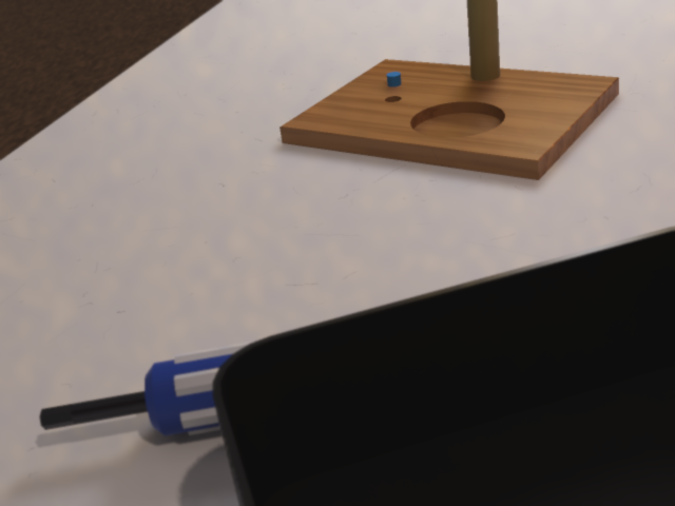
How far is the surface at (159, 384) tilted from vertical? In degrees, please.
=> 59
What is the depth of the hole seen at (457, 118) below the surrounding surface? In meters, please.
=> 0.006
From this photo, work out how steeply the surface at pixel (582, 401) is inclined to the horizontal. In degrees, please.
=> 0
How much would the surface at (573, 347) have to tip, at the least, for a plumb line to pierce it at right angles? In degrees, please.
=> 90
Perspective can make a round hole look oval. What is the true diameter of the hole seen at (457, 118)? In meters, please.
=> 0.048
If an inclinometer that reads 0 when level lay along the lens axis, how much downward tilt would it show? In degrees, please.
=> 29
